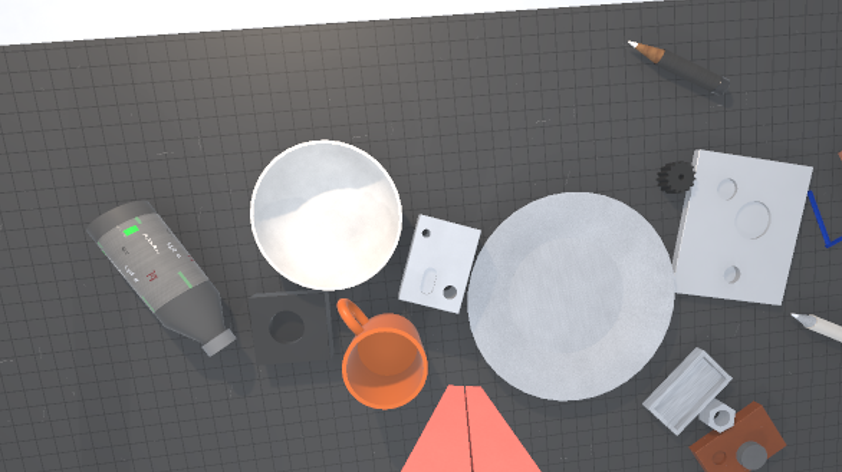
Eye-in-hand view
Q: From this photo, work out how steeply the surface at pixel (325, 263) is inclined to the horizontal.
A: 37°
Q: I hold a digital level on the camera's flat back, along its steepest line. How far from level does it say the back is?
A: 4°
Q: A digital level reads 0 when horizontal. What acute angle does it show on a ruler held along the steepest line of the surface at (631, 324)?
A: 20°
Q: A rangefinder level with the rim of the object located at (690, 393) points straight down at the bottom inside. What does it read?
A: 8 mm
